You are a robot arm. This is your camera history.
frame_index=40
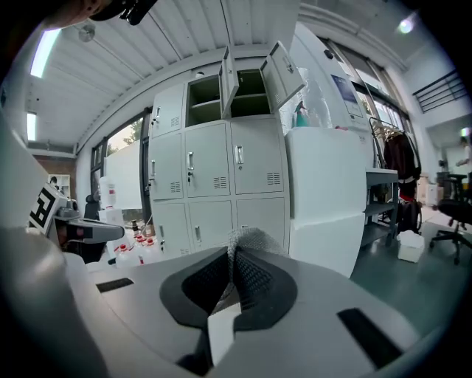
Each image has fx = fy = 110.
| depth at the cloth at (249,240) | 10 cm |
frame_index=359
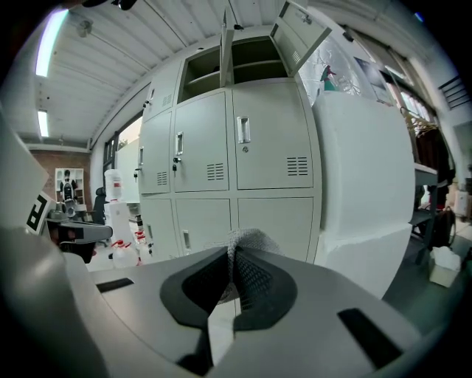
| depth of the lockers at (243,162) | 38 cm |
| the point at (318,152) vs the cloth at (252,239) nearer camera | The cloth at (252,239) |
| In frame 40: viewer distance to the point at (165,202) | 66 cm |
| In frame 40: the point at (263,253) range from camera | 8 cm |
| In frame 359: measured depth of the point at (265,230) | 38 cm |
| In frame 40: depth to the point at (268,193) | 58 cm |
